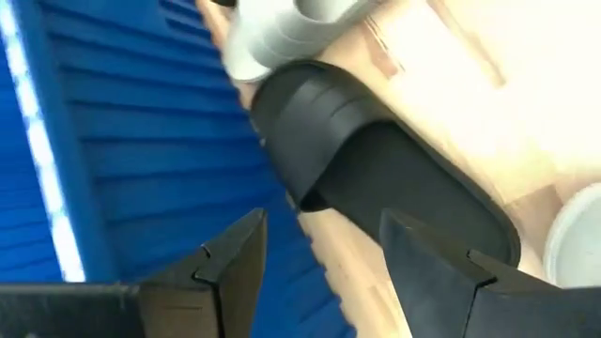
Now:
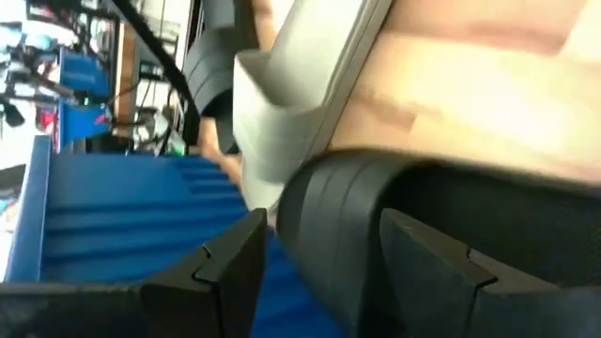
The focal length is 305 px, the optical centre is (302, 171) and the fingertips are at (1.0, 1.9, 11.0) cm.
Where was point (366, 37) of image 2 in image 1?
out of view
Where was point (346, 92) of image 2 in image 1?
[356, 18]
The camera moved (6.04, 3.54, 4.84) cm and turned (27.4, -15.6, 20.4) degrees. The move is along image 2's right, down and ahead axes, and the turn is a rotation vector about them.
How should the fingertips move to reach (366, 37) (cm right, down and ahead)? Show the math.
Same point in image 1: out of view, so can't triangulate
Depth ≈ 20.0 cm
Right of the camera = (x - centre x) × depth / focal length = (366 - 302) × 20.0 / 305 = 4.2 cm
Down from the camera = (y - centre y) × depth / focal length = (37 - 171) × 20.0 / 305 = -8.8 cm
From the fingertips = (right, down, depth) - fingertips = (4.2, -8.8, 20.0) - (1.0, 1.9, 11.0) = (3.2, -10.7, 9.0) cm
Between the fingers? no
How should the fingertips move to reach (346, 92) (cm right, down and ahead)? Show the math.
Same point in image 1: (356, 18)
Lens distortion: small
Corrected for the turn = (356, 18) rotated by (-27.4, 15.6, -20.4) degrees = (405, 146)
Shift in x = 405 - 346 = 59 px
Pixels from centre = 405 - 302 = 103 px
Depth = (focal length × move right - pixels from centre × move ahead) / shift = (305 × 6.04 - 103 × 4.84) / 59 = (1842.2 - 498.52) / 59 = 1343.68 / 59 = 22.8 cm
Right of the camera = (x - centre x) × depth / focal length = (346 - 302) × 22.8 / 305 = 3.3 cm
Down from the camera = (y - centre y) × depth / focal length = (92 - 171) × 22.8 / 305 = -5.9 cm
From the fingertips = (right, down, depth) - fingertips = (3.3, -5.9, 22.8) - (1.0, 1.9, 11.0) = (2.3, -7.8, 11.8) cm
Between the fingers? no
